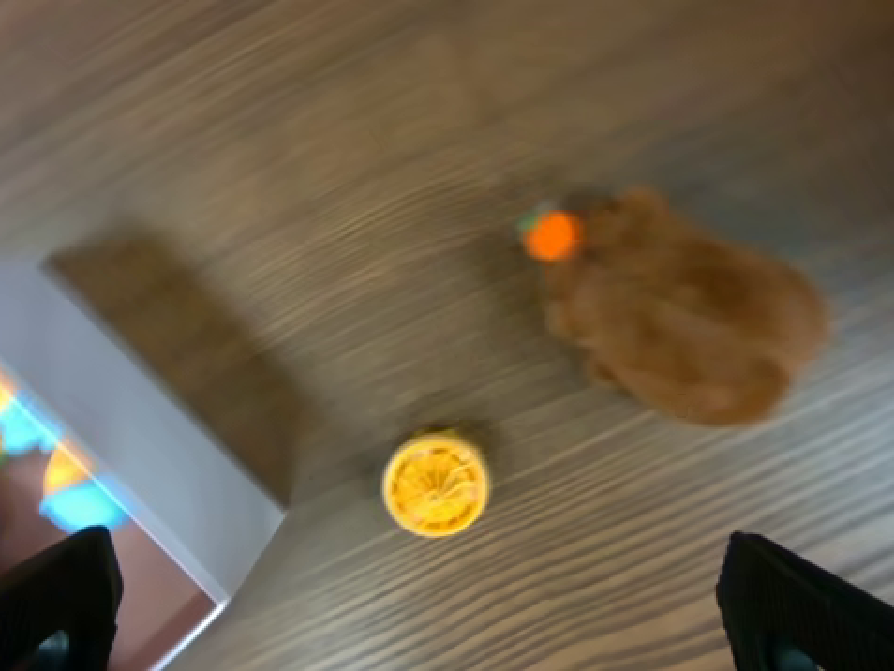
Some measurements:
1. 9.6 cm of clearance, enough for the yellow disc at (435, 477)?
Yes
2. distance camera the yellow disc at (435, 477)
Around 30.0 cm
